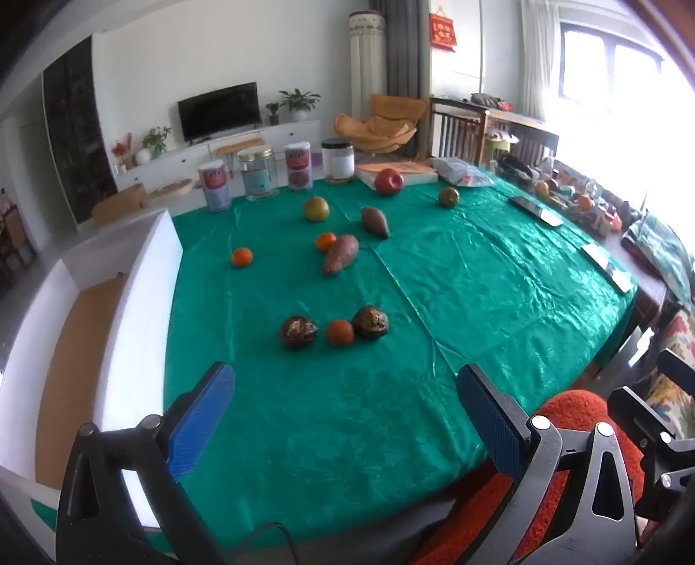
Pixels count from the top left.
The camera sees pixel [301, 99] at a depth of 234.9 cm.
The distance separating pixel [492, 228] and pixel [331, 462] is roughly 52.8 cm.
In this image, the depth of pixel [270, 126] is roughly 239.3 cm.
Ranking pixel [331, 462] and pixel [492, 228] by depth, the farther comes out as pixel [492, 228].
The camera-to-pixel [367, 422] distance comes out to 23.7 cm.
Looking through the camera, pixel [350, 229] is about 49.7 cm away.
